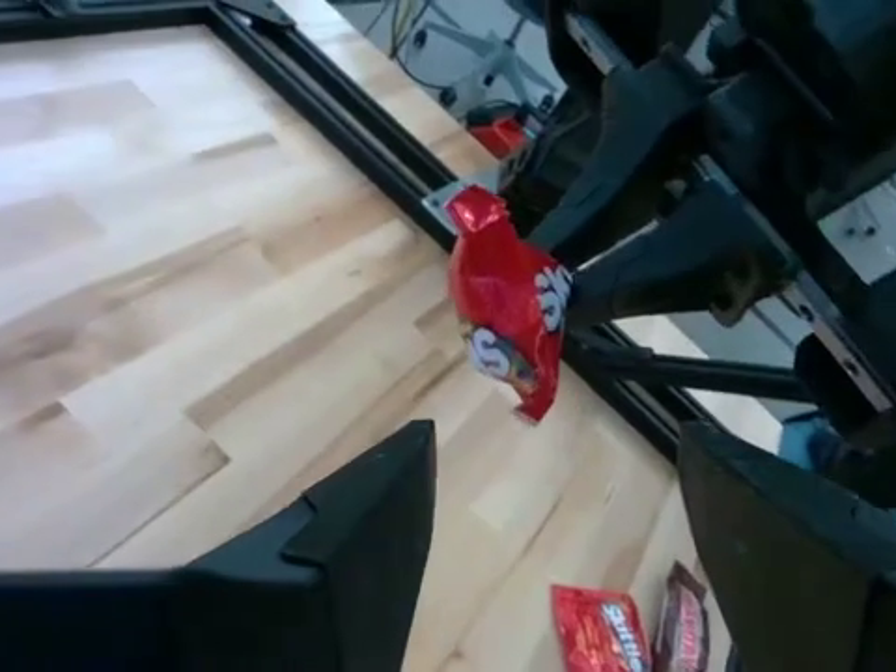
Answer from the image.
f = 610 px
[request] How much farther forward along the approach axis is the red bag near x=510, y=282 than the fingertips? Measure in centimetres.
[reply] 5.5cm
[request] tcp to the dark brown candy bar near x=680, y=644 along the approach axis, how far
Measure in centimetres.
[reply] 23.1cm
[request] How far must the jaws travel forward to reach the level of the small red wrapper near x=598, y=622? Measure in centimetres.
[reply] 22.6cm
